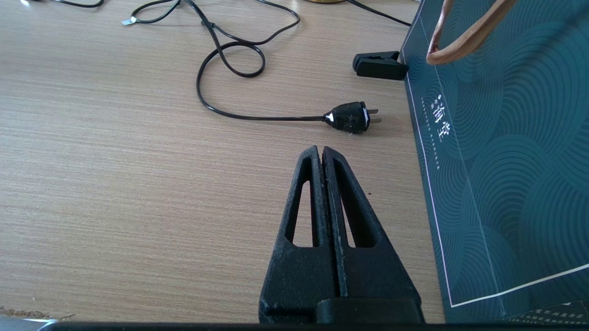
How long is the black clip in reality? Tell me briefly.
My estimate is 49 mm.
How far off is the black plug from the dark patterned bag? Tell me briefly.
Best guess: 116 mm.
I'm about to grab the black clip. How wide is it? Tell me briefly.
24 mm, roughly.
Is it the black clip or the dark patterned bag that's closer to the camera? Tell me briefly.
The dark patterned bag is closer to the camera.
